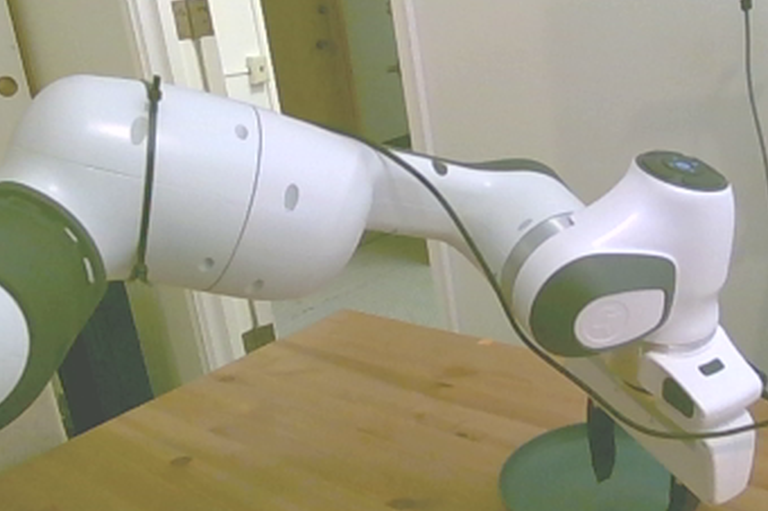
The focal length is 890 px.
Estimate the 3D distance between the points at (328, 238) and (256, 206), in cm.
4.3
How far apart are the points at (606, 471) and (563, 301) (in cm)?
30.8
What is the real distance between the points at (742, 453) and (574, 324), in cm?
18.3
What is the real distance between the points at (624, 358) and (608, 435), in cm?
14.8
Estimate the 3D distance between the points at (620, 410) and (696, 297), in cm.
15.9
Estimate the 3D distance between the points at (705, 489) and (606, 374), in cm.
12.5
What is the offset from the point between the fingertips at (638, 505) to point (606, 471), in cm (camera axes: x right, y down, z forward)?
-2.5, -2.4, 2.3
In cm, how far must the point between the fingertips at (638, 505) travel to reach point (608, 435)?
6.9
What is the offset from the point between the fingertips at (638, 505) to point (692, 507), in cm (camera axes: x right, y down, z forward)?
3.4, -1.8, -6.1
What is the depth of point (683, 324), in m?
0.65
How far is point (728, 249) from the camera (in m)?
0.64
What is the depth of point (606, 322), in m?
0.59
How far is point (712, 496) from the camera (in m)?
0.67
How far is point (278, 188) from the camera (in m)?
0.46
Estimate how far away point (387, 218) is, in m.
0.62
